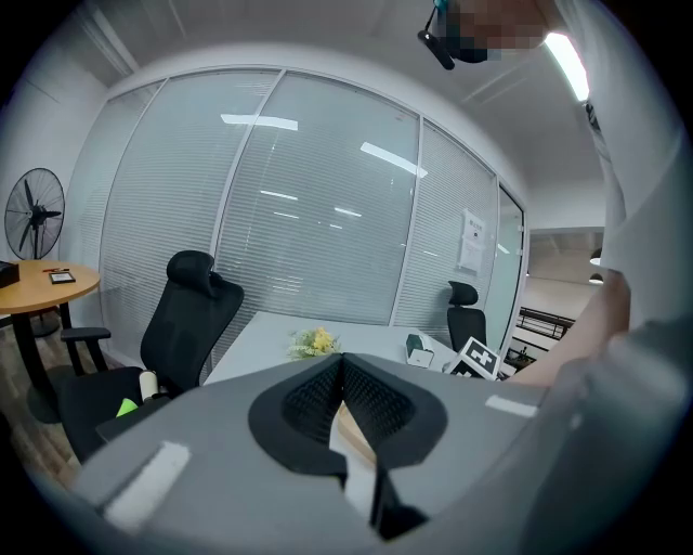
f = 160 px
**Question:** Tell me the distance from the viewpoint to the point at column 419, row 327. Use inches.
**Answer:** 43.7 inches

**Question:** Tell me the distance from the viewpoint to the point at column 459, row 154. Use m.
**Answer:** 1.103 metres

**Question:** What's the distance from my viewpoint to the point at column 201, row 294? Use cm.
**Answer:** 59.2 centimetres

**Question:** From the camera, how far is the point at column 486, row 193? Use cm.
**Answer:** 122.6 centimetres

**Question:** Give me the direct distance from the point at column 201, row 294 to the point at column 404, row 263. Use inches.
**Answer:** 43.7 inches

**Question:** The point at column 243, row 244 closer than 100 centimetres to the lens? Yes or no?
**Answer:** yes

